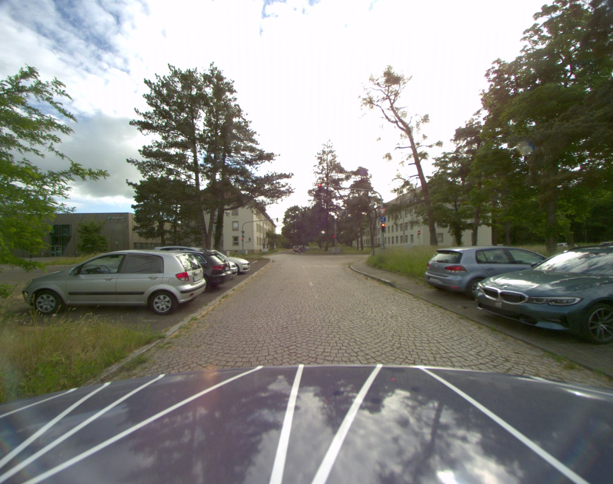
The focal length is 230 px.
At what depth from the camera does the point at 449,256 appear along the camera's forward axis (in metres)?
6.88

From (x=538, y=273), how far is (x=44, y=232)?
13609 millimetres

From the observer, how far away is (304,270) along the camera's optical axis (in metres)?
15.2

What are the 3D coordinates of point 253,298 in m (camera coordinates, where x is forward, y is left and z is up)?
(7.64, 1.78, -1.88)

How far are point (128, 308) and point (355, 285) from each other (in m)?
7.46

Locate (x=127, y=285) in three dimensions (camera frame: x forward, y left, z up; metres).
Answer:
(5.07, 3.99, -0.98)

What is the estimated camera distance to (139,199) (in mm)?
43811

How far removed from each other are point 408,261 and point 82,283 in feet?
41.3

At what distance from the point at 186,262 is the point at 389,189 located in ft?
74.5

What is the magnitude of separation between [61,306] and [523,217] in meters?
28.7

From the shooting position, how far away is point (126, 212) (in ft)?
172

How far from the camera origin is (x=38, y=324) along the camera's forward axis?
4798 millimetres

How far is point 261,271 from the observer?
16.2 metres

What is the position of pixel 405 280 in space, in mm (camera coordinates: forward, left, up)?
(9962, -4252, -1662)

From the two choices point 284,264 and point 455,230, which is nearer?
point 284,264

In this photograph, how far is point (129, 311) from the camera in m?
5.10

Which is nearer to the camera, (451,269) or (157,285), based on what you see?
(157,285)

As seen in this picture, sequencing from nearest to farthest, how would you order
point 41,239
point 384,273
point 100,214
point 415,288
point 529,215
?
1. point 41,239
2. point 415,288
3. point 384,273
4. point 529,215
5. point 100,214

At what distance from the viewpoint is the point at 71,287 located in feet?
16.3

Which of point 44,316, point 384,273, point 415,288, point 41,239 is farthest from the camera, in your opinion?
point 384,273

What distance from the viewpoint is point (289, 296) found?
771 centimetres

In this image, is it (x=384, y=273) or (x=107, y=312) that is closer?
(x=107, y=312)

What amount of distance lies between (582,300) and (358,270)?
419 inches
